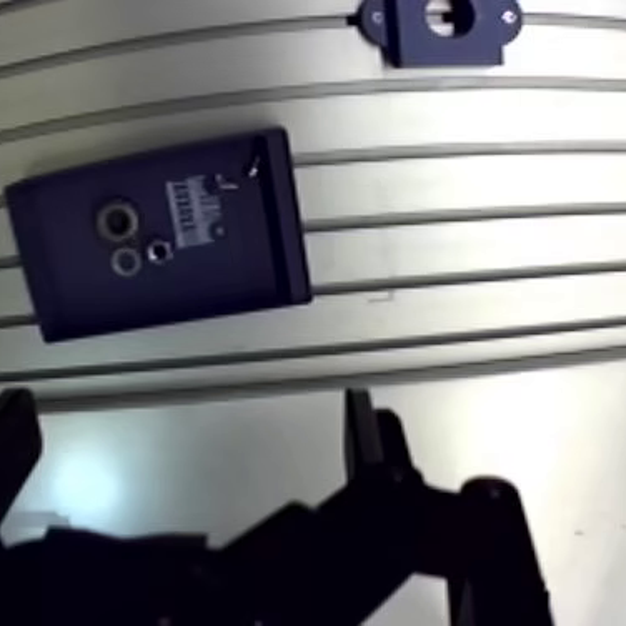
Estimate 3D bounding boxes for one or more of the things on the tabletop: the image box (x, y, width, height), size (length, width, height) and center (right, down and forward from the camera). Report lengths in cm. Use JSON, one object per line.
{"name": "dark blue box", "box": [5, 128, 306, 213], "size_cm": [21.1, 13.1, 2.7], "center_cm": [-11.4, -5.3, 45.5]}

